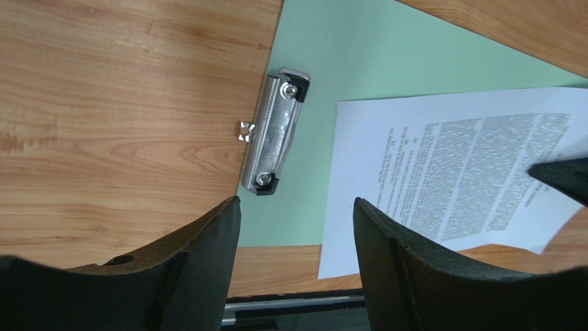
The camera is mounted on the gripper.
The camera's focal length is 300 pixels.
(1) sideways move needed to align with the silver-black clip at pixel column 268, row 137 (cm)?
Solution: 2.2 to the left
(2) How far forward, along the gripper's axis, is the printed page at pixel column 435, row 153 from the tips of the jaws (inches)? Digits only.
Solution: 4.4
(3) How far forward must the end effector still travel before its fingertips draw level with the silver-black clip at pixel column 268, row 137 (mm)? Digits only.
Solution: 79
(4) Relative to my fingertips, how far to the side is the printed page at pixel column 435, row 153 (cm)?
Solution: 13.0 to the right
